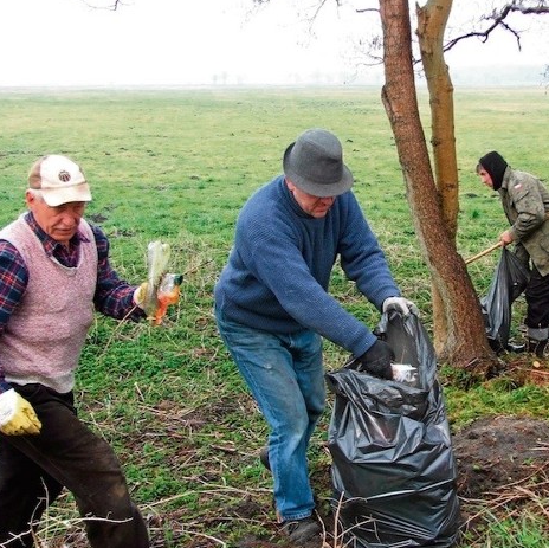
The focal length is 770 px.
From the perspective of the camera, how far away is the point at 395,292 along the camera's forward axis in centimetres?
349

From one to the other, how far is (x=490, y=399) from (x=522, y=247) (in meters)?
1.79

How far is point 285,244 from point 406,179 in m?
2.44

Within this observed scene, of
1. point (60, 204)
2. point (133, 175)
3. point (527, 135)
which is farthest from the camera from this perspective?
point (527, 135)

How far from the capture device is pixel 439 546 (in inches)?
121

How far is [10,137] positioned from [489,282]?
967 inches

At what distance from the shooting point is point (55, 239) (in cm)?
298

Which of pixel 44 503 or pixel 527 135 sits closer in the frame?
pixel 44 503

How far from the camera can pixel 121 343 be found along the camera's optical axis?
6.53 metres

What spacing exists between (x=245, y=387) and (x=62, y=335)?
282 centimetres

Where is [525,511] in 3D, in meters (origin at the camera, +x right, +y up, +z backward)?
(1.08, -1.02, -3.23)

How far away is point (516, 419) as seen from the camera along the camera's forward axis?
4246 mm

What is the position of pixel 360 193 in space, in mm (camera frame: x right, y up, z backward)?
(1722, 1609, -15470)

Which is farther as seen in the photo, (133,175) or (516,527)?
(133,175)

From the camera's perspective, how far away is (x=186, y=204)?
46.5 ft

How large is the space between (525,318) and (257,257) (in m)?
3.88

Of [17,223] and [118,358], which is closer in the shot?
[17,223]

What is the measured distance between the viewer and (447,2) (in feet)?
16.9

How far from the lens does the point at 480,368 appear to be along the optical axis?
536cm

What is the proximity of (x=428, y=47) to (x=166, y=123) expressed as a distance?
3182 cm

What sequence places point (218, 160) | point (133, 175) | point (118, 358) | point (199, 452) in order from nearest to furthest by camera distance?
point (199, 452) → point (118, 358) → point (133, 175) → point (218, 160)

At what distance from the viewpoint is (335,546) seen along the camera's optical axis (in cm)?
305

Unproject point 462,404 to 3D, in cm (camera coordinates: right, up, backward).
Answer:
(121, -84, -492)
